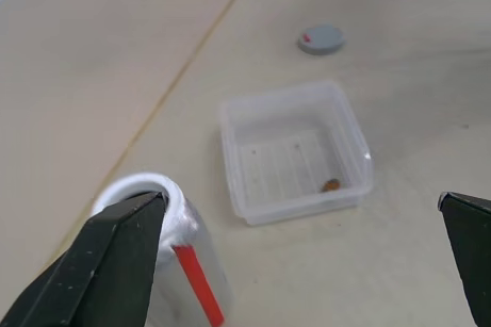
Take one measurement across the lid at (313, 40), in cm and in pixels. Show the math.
Actual size: about 4.7 cm
Endpoints: (297, 42), (343, 37)
Size in pixels = sqrt((343 - 297)^2 + (42 - 37)^2) = 46 px
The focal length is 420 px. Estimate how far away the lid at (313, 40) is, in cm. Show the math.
Distance from the camera = focal length * actual size / size in pixels = 420 * 4.7 / 46 = 42.9 cm
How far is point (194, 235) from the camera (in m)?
0.191
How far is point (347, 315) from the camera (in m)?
0.244
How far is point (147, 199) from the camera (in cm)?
9.8
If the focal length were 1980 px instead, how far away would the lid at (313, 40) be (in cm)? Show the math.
Distance from the camera = focal length * actual size / size in pixels = 1980 * 4.7 / 46 = 202.3 cm
